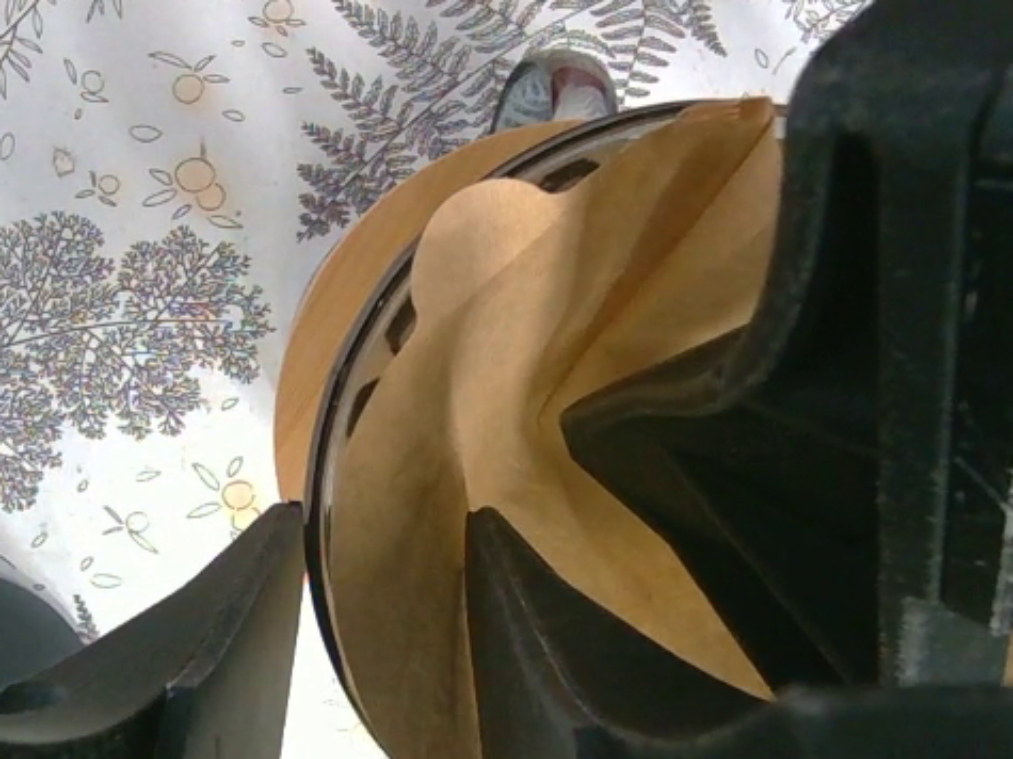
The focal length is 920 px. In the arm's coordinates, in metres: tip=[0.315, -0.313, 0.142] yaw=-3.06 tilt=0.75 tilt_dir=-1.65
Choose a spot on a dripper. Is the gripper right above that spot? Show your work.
Dripper: at (472, 397)
Where the gripper would land: (385, 521)
Offset right in the image: about 0.011 m
Offset up in the image: about 0.022 m
Image right, in the arm's axes = (cos(yaw), sin(yaw)) = (cos(-3.06), sin(-3.06)) = (-0.997, -0.082)
Image up, in the arm's axes = (-sin(yaw), cos(yaw)) = (0.082, -0.997)
Move = offset right * image right + offset up * image up = 0.011 * (-0.997, -0.082) + 0.022 * (0.082, -0.997) = (-0.009, -0.023) m
New position = tip + move = (0.315, -0.313) + (-0.009, -0.023) = (0.306, -0.336) m
Distance to move = sqrt((-0.009)^2 + (-0.023)^2) = 0.025 m
Lined up (within 0.02 m)? 0.025 >= 0.02, so no
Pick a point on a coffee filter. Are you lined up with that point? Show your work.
Coffee filter: at (557, 312)
Where the gripper would land: (385, 521)
Offset right in the image: about 0.022 m
Offset up in the image: about 0.035 m
Image right, in the arm's axes = (cos(yaw), sin(yaw)) = (cos(-3.06), sin(-3.06)) = (-0.997, -0.082)
Image up, in the arm's axes = (-sin(yaw), cos(yaw)) = (0.082, -0.997)
Move = offset right * image right + offset up * image up = 0.022 * (-0.997, -0.082) + 0.035 * (0.082, -0.997) = (-0.019, -0.037) m
New position = tip + move = (0.315, -0.313) + (-0.019, -0.037) = (0.296, -0.350) m
Distance to move = sqrt((-0.019)^2 + (-0.037)^2) = 0.042 m
Lined up (within 0.02 m)? 0.042 >= 0.02, so no
